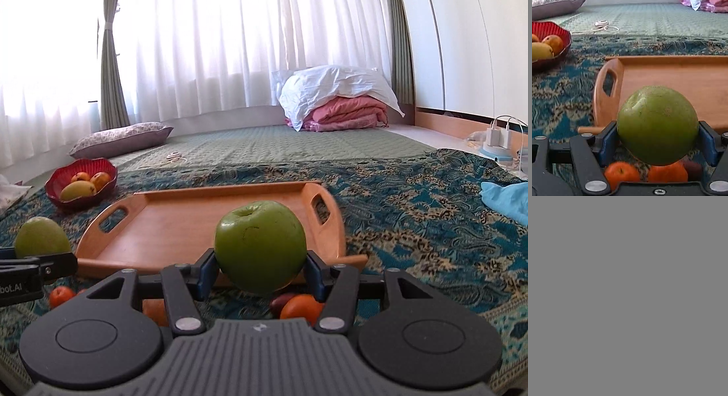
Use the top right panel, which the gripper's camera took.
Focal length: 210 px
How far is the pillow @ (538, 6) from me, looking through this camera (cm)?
114.4

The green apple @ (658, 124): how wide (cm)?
5.0

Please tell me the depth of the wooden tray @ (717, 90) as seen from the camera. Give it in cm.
37.2

